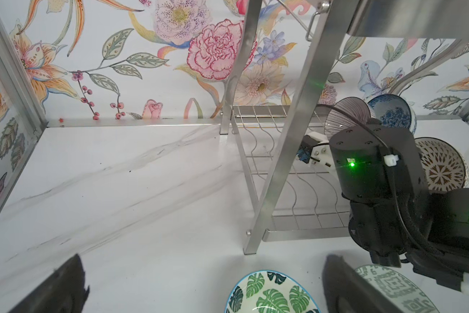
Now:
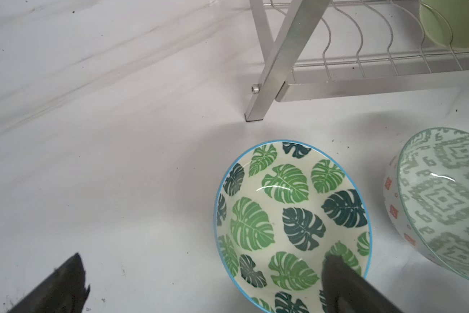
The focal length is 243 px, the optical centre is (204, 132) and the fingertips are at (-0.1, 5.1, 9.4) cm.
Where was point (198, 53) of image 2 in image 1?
[211, 202]
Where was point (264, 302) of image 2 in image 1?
out of view
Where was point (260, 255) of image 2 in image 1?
out of view
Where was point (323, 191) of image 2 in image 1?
[299, 312]
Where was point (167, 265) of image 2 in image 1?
out of view
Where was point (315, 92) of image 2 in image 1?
[289, 235]
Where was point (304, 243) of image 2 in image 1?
out of view
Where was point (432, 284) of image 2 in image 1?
out of view
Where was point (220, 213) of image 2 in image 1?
out of view
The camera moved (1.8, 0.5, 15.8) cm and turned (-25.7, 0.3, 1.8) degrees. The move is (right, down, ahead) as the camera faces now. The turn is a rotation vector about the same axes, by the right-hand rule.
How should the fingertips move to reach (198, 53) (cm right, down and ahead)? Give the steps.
Same point in image 1: (211, 202)
Lens distortion: small, but non-square pixels can throw off triangulation
Depth: about 30.6 cm
Right of the camera: about -0.7 cm
Down from the camera: about -9.2 cm
From the fingertips = (right, down, depth) - fingertips = (-0.7, -9.2, 30.6) - (-0.1, 5.1, 9.4) = (-0.6, -14.3, 21.2) cm
Between the fingers? no
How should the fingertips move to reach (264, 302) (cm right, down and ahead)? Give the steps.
Same point in image 1: out of view, so can't triangulate
Depth: about 17.1 cm
Right of the camera: about 4.3 cm
Down from the camera: about 11.2 cm
From the fingertips = (right, down, depth) - fingertips = (4.3, 11.2, 17.1) - (-0.1, 5.1, 9.4) = (4.4, 6.1, 7.7) cm
Between the fingers? no
